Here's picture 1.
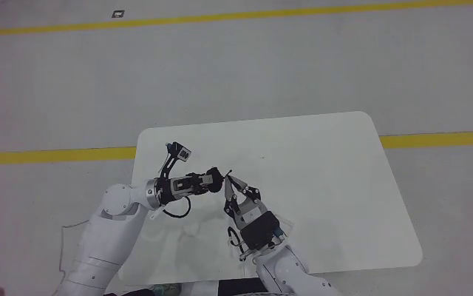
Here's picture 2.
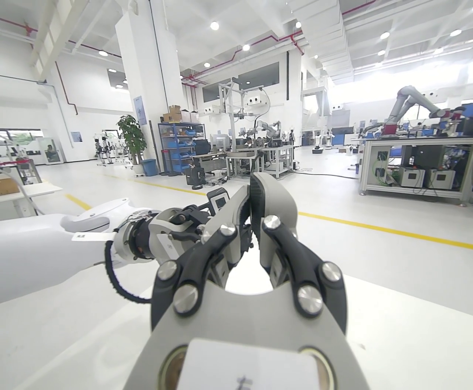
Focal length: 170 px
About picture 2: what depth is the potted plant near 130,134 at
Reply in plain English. The camera depth at the potted plant near 130,134 is 4.14 m.
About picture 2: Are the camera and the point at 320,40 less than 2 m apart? Nope
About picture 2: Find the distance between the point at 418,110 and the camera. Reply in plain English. In camera coordinates, the point at 418,110 has a depth of 3.35 m.
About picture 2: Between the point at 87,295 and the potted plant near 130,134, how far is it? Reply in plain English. The actual distance between the potted plant near 130,134 and the point at 87,295 is close to 4.03 m.
